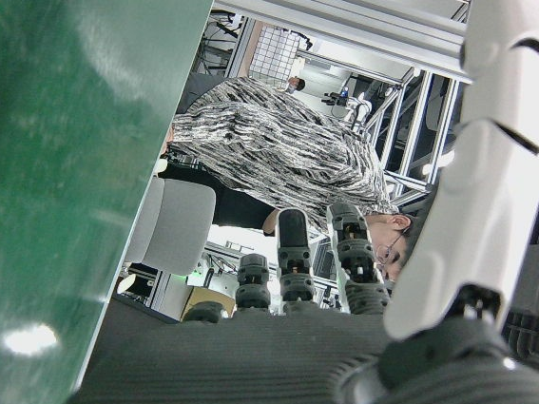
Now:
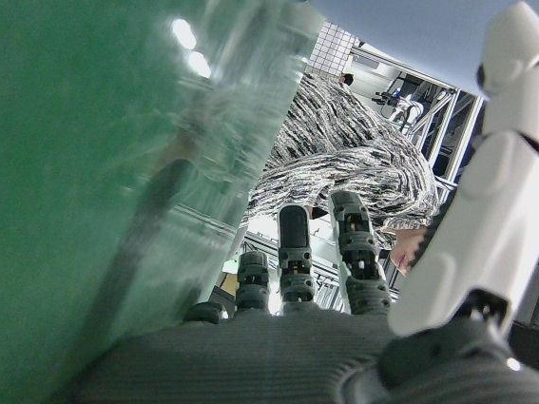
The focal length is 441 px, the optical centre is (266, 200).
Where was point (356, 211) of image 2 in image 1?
moved
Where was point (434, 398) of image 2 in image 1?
on the gripper
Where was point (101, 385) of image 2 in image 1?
on the gripper
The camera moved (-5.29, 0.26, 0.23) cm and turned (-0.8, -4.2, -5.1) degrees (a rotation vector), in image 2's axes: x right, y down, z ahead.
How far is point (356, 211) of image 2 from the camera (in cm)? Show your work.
Match in image 1: it moved, so can't triangulate
Depth ≈ 21.9 cm
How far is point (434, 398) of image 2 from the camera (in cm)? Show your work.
Match in image 1: it moves with the camera, so can't triangulate
Depth ≈ 7.0 cm
